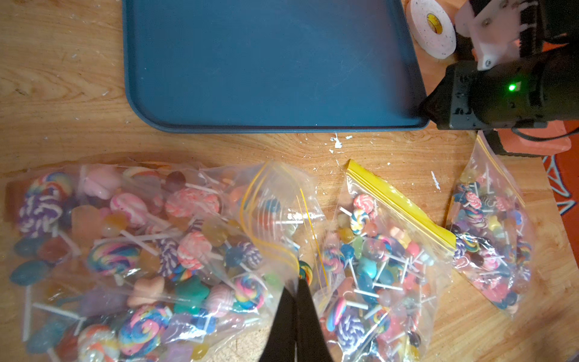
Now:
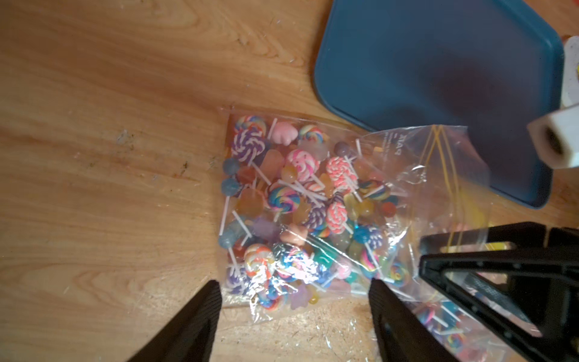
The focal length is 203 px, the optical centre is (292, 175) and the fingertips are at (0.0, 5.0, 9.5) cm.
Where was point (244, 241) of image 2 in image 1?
[78, 328]
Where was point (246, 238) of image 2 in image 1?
[80, 323]
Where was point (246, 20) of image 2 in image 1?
[24, 65]
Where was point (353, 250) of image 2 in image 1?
[231, 275]
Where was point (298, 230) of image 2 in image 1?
[147, 286]
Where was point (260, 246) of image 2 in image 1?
[90, 329]
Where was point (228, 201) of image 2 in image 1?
[30, 292]
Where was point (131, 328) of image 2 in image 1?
out of view
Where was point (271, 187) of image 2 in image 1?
[93, 250]
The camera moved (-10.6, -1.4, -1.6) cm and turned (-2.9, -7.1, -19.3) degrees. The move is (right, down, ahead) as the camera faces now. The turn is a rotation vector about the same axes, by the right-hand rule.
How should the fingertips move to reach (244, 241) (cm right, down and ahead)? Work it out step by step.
In image 1: (78, 328)
Lens distortion: small
Without the rotation = (78, 328) rotated by (2.9, 7.1, 19.3) degrees = (99, 233)
Disparity in x = 99 − 244 = -145 px
Pixels from centre = 99 − 292 = -193 px
Depth = (focal length × move right − pixels from centre × move ahead) / disparity = (203 × (-10.6) − (-193) × (-1.6)) / (-145) = (-2151.8 − 308.8) / (-145) = -2460.6 / (-145) = 17.0 cm
Right of the camera ≈ -4.1 cm
Down from the camera ≈ 5.2 cm
Offset = (right, down, depth) − fingertips = (-4.1, 5.2, 17.0) − (0.0, 5.0, 9.5) = (-4.1, 0.2, 7.5) cm
Would closing now pinch that exact spot? no
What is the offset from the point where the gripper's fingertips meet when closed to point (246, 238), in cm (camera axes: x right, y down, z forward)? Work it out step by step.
In image 1: (80, 323)
Lens distortion: small
Without the rotation = (80, 323) rotated by (2.9, 7.1, 19.3) degrees = (102, 229)
Disparity in x = 102 − 246 = -144 px
Pixels from centre = 102 − 292 = -190 px
Depth = (focal length × move right − pixels from centre × move ahead) / disparity = (203 × (-10.6) − (-190) × (-1.6)) / (-144) = (-2151.8 − 304) / (-144) = -2455.8 / (-144) = 17.1 cm
Right of the camera ≈ -3.9 cm
Down from the camera ≈ 5.0 cm
Offset = (right, down, depth) − fingertips = (-3.9, 5.0, 17.1) − (0.0, 5.0, 9.5) = (-3.9, 0.0, 7.6) cm
Would closing now pinch that exact spot? no
